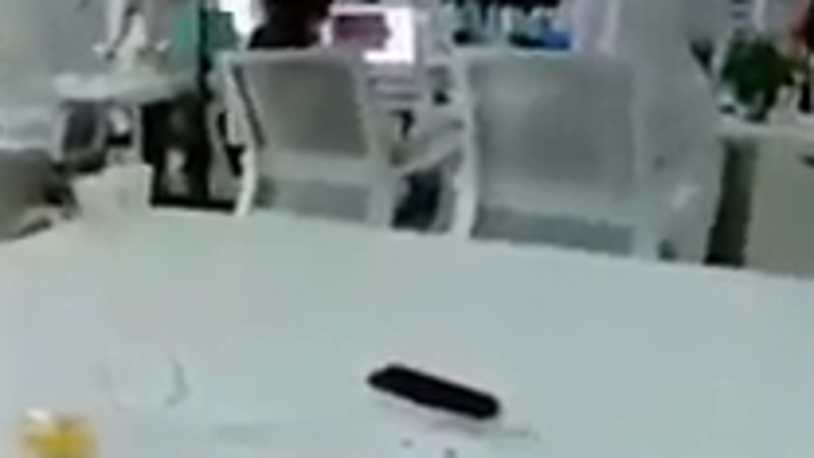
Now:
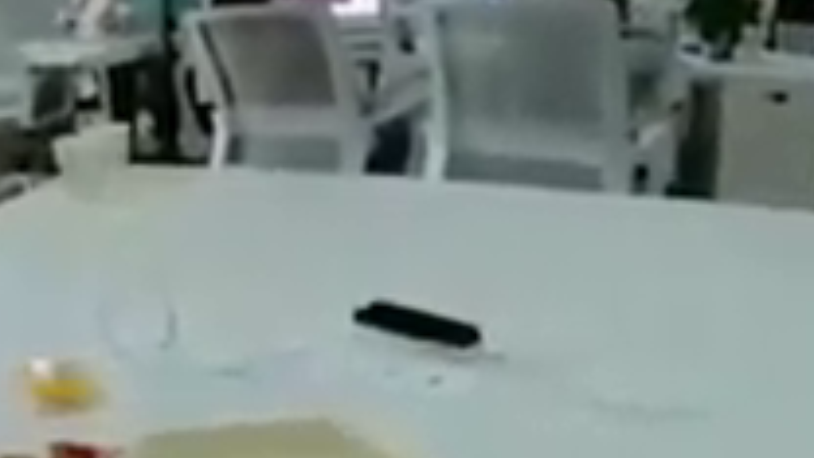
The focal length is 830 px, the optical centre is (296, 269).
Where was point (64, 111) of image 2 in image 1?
[95, 146]
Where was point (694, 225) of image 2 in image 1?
[723, 293]
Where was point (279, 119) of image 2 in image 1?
[309, 165]
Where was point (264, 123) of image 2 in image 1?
[293, 169]
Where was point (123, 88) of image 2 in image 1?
[155, 126]
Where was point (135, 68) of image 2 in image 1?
[168, 106]
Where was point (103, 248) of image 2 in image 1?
[118, 293]
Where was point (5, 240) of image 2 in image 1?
[17, 280]
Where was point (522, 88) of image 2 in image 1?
[555, 144]
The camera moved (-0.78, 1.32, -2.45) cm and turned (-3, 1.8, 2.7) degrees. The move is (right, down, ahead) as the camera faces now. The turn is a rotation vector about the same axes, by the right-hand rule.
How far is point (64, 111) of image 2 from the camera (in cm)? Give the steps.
Same point in image 1: (95, 146)
Lens distortion: too large to triangulate
Depth ≈ 414.3 cm
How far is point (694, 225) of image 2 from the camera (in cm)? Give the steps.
Same point in image 1: (723, 293)
Lens distortion: too large to triangulate
Depth ≈ 95.2 cm
